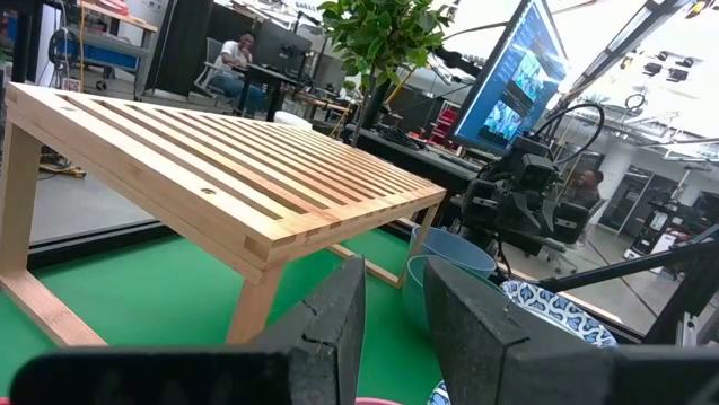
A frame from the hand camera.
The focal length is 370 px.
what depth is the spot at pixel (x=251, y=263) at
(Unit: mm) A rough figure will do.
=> I'd estimate 182 millimetres.
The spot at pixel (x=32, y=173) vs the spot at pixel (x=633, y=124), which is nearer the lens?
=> The spot at pixel (x=32, y=173) is nearer the lens.
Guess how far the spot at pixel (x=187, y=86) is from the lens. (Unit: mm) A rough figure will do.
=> It's about 4587 millimetres away.
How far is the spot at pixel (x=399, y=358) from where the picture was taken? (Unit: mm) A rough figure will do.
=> 401 millimetres.
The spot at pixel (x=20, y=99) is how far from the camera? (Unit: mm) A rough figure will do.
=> Looks like 254 millimetres.
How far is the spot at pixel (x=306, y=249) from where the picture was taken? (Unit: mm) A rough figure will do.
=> 209 millimetres or so.
